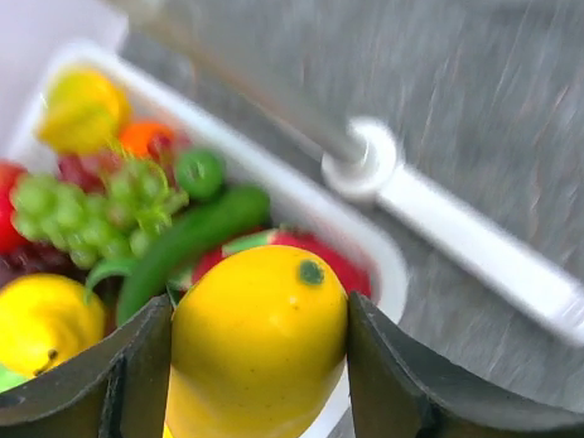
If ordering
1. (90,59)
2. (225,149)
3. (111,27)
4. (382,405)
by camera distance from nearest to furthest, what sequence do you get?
1. (382,405)
2. (225,149)
3. (90,59)
4. (111,27)

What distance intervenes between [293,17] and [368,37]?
0.075m

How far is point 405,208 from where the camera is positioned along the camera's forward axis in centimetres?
35.1

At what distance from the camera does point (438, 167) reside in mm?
368

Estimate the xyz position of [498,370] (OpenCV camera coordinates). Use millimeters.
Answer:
(139, 102, 332)

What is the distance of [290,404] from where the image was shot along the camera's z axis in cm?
13.5

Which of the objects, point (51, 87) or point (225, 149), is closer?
point (225, 149)

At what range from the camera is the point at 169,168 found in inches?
14.31

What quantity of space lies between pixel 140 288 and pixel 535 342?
254 mm

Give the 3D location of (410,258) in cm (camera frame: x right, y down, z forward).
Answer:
(8.7, 2.9, 36.7)

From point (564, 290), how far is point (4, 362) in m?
0.349

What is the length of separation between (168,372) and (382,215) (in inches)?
10.71

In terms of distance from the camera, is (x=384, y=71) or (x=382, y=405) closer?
(x=382, y=405)

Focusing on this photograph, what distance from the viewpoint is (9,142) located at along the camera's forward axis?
0.492 metres

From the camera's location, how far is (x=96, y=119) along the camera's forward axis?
0.363m

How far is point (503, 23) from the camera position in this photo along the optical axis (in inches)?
14.22

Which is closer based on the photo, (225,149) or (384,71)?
(225,149)

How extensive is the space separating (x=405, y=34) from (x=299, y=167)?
129 millimetres

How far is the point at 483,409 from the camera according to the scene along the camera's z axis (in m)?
0.068

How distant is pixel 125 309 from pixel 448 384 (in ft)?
0.724

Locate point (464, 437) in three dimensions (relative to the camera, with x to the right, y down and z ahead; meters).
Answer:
(0.021, 0.027, 0.061)

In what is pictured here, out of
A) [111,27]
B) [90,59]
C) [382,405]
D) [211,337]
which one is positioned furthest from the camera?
[111,27]

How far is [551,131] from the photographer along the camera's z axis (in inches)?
13.35
